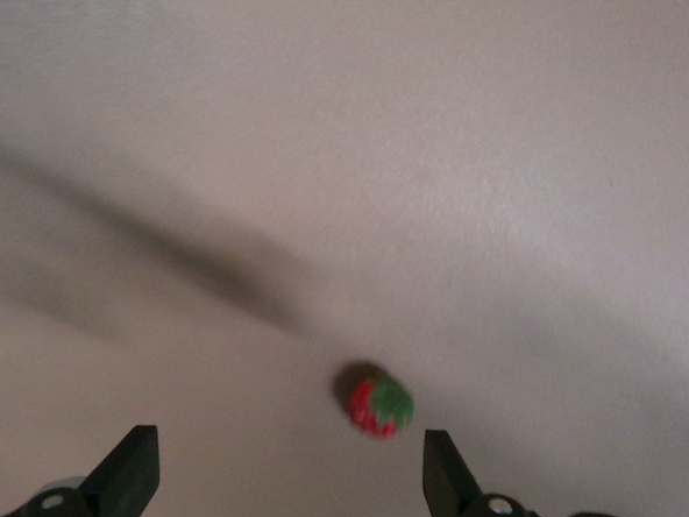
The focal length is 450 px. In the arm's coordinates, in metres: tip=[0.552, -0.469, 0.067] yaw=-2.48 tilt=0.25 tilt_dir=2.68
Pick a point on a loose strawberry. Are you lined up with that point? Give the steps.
Loose strawberry: at (382, 404)
Spot straight below the gripper: (284, 362)
Error right in the picture ≈ 0.045 m
Error up in the picture ≈ -0.014 m
Picture right, in the arm's axes = (cos(yaw), sin(yaw)) = (cos(-2.48), sin(-2.48)) = (-0.789, -0.614)
Picture up, in the arm's axes = (-sin(yaw), cos(yaw)) = (0.614, -0.789)
Move = error right · picture right + error up · picture up = 0.045 · (-0.789, -0.614) + (-0.014) · (0.614, -0.789) = (-0.044, -0.017) m
Goal = tip + move = (0.552, -0.469) + (-0.044, -0.017) = (0.508, -0.486) m
Distance to move = √((-0.044)² + (-0.017)²) = 0.047 m
Lined up (within 0.02 m)? 0.047 ≥ 0.02, so no
